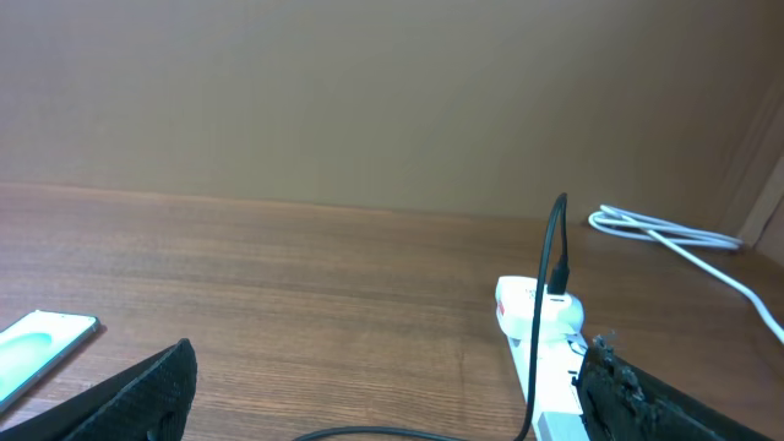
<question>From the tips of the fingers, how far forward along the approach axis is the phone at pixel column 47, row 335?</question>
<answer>19.3 centimetres</answer>
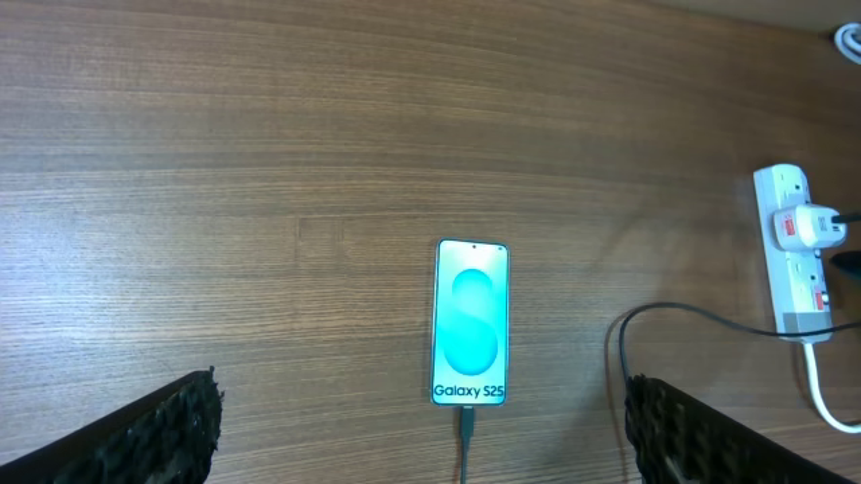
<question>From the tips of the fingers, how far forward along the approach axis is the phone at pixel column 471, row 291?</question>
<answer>26.8 centimetres</answer>
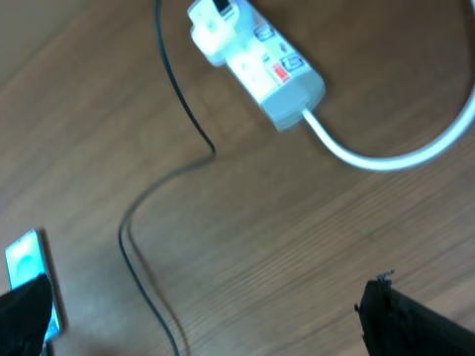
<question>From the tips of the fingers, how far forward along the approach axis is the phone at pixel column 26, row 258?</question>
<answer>28.0 centimetres</answer>
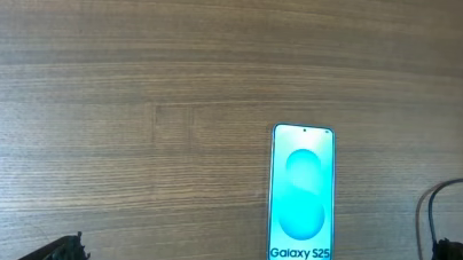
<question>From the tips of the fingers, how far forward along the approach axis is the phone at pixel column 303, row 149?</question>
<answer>28.1 centimetres</answer>
